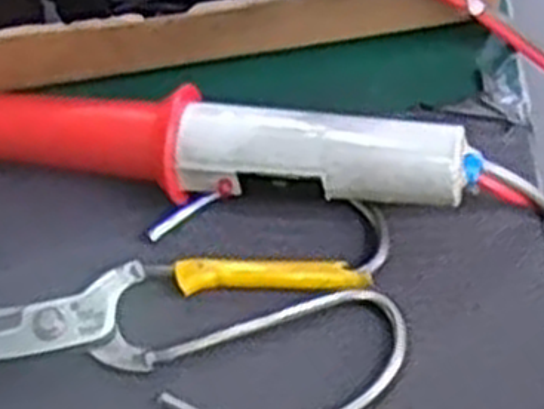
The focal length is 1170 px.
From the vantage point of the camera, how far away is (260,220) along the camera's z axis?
450 millimetres

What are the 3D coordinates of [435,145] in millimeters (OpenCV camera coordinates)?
(59, -21, 420)

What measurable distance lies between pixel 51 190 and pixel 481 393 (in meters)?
0.186

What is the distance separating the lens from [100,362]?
0.428 m

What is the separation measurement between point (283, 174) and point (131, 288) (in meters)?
0.071

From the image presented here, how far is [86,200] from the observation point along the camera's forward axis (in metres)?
0.465

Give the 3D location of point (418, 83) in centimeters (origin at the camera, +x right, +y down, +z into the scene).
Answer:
(6.1, -5.1, 48.9)

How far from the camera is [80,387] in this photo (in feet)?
1.388

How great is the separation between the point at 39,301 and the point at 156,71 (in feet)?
0.344

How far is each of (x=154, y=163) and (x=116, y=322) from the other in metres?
0.060

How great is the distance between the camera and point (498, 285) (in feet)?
1.413

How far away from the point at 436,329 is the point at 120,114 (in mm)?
142

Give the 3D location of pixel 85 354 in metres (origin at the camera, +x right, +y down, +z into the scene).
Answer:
(-0.067, 0.054, 0.430)

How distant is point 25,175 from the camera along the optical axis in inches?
18.74

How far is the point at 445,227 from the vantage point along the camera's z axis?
0.442 metres

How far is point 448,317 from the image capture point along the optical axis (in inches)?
16.84

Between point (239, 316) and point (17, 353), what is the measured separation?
3.15 inches

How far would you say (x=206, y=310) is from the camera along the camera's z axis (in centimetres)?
43.4
